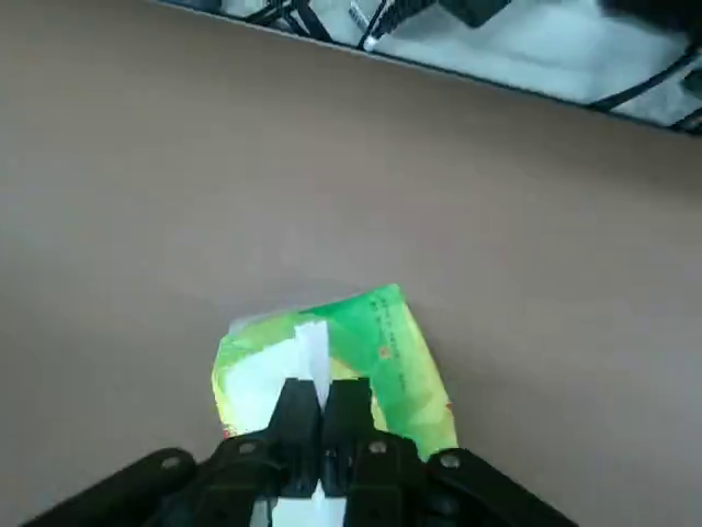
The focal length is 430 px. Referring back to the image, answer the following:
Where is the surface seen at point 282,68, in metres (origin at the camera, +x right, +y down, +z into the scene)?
(-0.049, -0.137, 0.289)

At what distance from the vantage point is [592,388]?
256 mm

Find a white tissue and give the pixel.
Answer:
(309, 349)

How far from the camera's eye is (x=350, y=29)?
0.29m

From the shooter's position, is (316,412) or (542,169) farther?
(542,169)

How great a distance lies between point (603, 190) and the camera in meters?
0.27

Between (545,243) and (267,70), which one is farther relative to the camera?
(267,70)

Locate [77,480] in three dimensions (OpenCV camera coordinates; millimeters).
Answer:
(-169, 129, 256)

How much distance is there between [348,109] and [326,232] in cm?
8.5

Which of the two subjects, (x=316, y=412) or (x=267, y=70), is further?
(x=267, y=70)

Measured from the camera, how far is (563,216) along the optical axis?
0.887 feet

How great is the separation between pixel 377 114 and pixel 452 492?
24.3 cm

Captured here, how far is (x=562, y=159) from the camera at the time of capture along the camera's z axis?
27.5 centimetres

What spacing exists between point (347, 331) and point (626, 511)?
201 millimetres

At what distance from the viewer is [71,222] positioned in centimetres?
27.9

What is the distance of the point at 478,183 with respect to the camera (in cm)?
27.5

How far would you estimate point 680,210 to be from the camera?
26.9 centimetres

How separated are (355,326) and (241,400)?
65 mm
